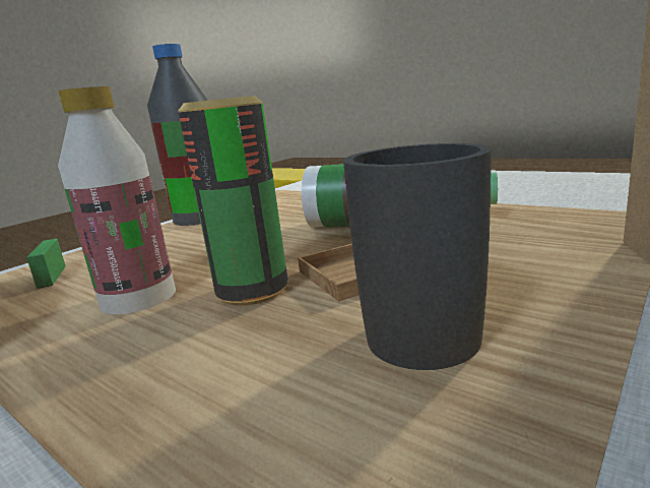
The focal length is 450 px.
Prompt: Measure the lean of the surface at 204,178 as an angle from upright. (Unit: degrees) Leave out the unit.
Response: 0

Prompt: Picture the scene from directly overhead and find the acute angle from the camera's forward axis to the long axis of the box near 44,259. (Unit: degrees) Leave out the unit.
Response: 16

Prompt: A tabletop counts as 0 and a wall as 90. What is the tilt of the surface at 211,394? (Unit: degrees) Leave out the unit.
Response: 0

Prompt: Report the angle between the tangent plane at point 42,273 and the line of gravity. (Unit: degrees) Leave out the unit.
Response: 0

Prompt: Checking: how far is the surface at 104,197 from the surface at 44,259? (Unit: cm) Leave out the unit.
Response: 14

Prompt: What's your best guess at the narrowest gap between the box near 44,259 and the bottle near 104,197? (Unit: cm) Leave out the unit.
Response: 7

